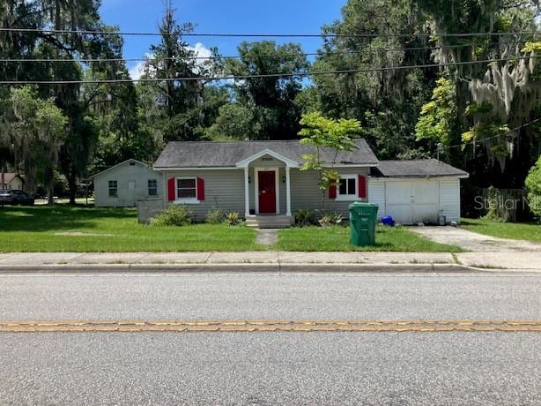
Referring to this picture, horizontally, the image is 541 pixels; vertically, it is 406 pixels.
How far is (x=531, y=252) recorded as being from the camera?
11.8m

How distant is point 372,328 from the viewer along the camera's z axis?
539cm

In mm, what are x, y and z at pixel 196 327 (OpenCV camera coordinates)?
(-876, 1457, 5515)

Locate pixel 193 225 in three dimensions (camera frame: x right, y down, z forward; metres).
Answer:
(-3.26, 0.95, 19.85)

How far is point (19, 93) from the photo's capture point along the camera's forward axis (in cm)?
2268

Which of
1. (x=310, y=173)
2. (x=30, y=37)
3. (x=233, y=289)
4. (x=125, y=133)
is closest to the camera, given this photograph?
(x=233, y=289)

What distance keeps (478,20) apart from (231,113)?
1911 centimetres

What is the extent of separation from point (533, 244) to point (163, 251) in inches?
410

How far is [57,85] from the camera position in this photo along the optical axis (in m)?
29.9

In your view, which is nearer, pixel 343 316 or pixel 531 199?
pixel 343 316

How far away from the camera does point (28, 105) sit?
22.9 meters

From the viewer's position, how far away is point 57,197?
70556 mm

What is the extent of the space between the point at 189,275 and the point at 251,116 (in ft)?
96.1

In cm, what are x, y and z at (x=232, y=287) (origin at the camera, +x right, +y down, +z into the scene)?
(-65, 143, 796)

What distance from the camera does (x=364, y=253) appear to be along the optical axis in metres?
11.3

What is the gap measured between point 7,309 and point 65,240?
26.0 feet

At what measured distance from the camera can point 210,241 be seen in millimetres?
13684

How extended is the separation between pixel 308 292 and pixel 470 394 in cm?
391

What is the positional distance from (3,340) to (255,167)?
16742mm

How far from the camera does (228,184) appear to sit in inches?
862

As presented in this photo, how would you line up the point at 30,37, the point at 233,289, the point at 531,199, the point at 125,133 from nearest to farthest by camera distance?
the point at 233,289 < the point at 531,199 < the point at 30,37 < the point at 125,133

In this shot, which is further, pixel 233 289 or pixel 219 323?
pixel 233 289

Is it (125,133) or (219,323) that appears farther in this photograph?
(125,133)
